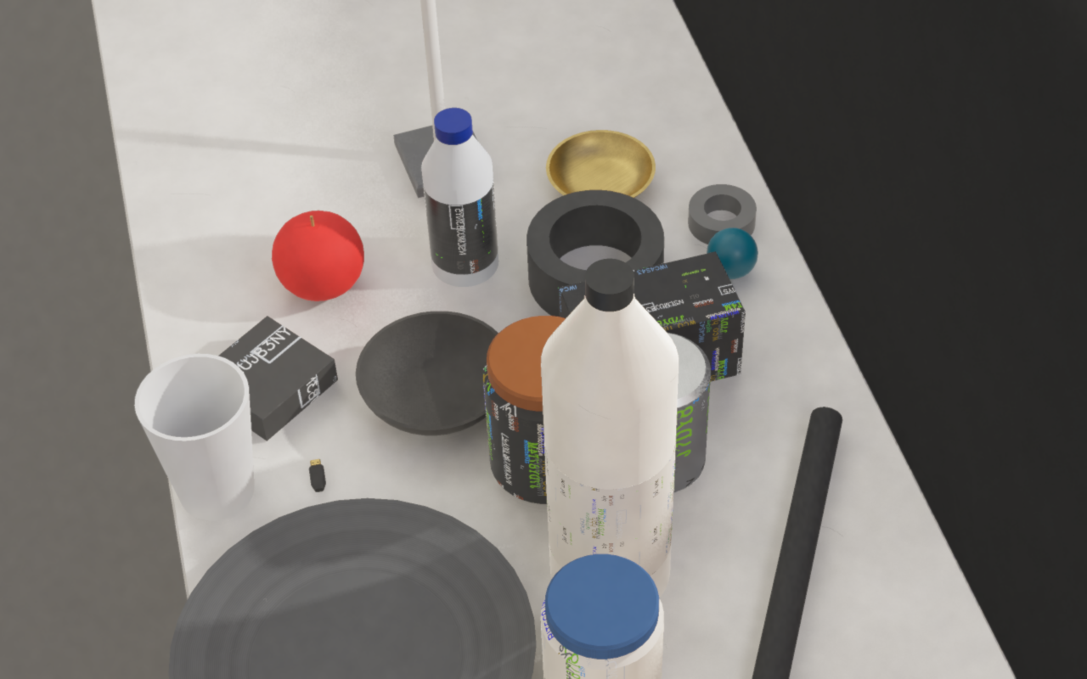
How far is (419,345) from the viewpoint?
147.6 cm

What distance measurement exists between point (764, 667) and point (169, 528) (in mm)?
1154

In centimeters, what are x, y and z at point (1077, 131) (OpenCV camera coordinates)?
(46.3, -18.0, 158.8)

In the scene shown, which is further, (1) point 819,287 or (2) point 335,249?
(1) point 819,287

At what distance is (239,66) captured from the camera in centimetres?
173.6

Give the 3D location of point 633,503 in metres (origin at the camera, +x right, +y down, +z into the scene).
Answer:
(0.059, 0.109, 1.214)

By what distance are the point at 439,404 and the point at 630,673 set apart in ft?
1.099

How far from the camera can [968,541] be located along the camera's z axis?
2.060 m

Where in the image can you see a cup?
[197, 409]

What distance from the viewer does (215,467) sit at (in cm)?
132.5

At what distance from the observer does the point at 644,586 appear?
1.198 meters

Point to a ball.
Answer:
(734, 251)

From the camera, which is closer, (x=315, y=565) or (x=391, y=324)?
(x=315, y=565)

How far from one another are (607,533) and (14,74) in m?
1.880

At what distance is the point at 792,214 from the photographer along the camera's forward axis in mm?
2446

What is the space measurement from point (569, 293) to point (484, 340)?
3.41 inches

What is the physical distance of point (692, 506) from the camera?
1.379 m

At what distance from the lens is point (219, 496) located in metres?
1.356

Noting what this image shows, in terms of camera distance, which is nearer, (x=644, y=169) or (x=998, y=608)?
(x=644, y=169)
